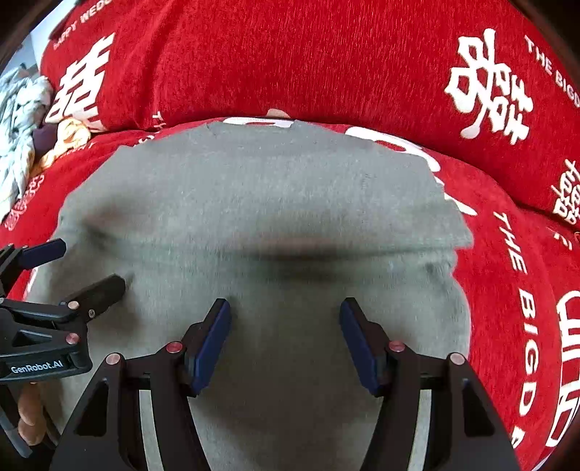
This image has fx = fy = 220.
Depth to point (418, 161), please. approximately 191 mm
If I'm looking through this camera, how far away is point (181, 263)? approximately 141 mm
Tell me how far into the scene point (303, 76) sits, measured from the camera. approximately 239 mm
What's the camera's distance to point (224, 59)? approximately 234 mm
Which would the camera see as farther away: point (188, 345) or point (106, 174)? point (106, 174)
